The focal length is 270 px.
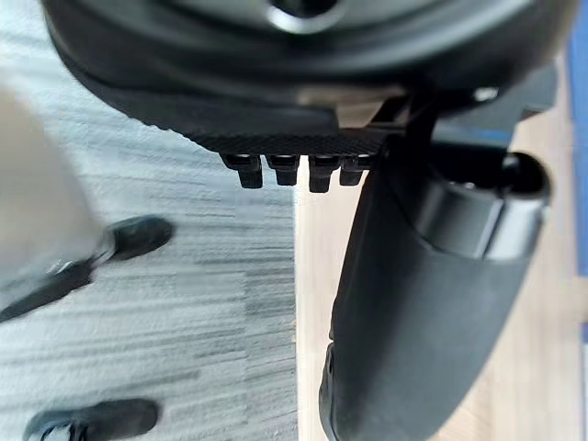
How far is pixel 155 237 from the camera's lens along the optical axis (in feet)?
1.682

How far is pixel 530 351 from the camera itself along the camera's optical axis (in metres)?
0.222

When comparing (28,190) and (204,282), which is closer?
(28,190)

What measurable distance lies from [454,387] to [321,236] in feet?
1.821

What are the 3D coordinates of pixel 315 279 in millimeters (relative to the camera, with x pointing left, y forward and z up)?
(-21, 598, -100)

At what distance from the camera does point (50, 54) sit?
46.5cm

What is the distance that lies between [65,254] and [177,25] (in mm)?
231

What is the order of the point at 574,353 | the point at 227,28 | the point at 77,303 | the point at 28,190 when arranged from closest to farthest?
1. the point at 227,28
2. the point at 28,190
3. the point at 574,353
4. the point at 77,303

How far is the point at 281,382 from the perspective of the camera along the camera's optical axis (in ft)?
1.996

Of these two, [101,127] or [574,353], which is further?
[101,127]

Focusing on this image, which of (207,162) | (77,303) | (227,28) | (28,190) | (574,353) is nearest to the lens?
(227,28)

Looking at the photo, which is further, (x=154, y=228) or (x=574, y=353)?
(x=154, y=228)

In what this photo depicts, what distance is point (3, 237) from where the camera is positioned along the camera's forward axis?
14.5 centimetres

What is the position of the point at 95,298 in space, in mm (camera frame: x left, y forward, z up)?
(365, 474, -111)

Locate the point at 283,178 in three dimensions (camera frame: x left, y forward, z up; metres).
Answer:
(0.013, 0.162, 0.033)

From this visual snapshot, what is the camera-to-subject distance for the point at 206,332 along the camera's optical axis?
54.9 centimetres

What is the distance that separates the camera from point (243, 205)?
1.958ft

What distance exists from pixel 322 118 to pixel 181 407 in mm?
632

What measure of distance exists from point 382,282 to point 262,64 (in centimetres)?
3.9

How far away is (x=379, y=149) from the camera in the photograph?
5.7cm

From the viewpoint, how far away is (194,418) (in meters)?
0.528

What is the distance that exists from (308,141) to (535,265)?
0.249 metres

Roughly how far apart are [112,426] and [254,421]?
0.257m
